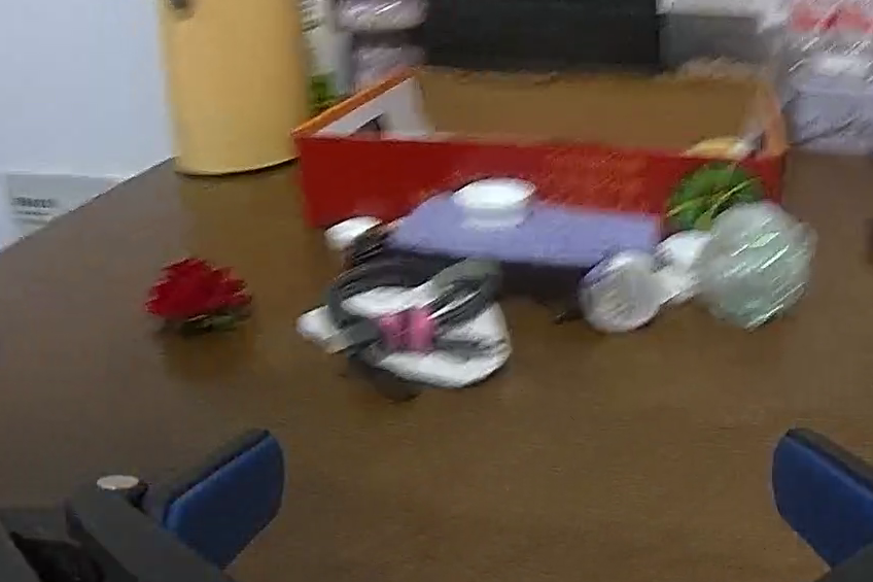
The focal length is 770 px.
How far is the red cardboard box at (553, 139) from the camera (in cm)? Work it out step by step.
Physical size ~ 33.5 cm
Endpoints: (296, 149), (784, 131)
Size in pixels = sqrt((784 - 296)**2 + (149 - 131)**2) = 488 px
Distance from the camera = focal length * physical size / size in pixels = 770 * 33.5 / 488 = 52.9 cm
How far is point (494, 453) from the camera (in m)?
0.314
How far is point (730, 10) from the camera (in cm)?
67.7
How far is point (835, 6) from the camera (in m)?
0.741
